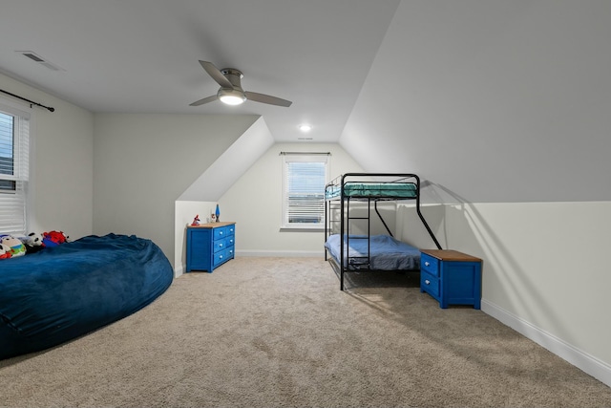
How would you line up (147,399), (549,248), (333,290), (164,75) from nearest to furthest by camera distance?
1. (147,399)
2. (549,248)
3. (164,75)
4. (333,290)

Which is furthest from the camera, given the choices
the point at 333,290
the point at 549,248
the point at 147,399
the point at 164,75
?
the point at 333,290

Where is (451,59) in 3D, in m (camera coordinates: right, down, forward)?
(0.97, -0.96, 1.86)

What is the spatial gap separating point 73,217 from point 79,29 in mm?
2703

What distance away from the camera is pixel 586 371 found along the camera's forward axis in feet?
5.81

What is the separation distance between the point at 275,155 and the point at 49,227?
143 inches

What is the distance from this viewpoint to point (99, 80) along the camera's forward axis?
2988 millimetres

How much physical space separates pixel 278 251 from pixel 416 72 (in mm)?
4201

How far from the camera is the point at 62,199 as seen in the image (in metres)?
3.62

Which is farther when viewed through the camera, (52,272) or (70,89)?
(70,89)

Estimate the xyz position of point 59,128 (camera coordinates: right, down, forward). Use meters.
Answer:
(-3.15, -0.97, 3.55)

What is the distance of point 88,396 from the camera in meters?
1.52

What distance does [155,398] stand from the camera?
4.90 ft

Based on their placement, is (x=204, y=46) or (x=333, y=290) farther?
(x=333, y=290)

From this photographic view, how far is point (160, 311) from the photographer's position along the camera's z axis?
2.75 meters

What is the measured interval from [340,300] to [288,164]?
10.8ft

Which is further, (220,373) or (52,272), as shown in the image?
(52,272)

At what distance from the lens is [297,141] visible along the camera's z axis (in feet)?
18.3

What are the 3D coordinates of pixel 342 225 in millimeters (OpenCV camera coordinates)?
(392, 224, 2957)

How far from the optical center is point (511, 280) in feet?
7.97

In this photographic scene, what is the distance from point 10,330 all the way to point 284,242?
13.4ft

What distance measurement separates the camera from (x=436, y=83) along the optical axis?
2129 millimetres

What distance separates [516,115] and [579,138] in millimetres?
350
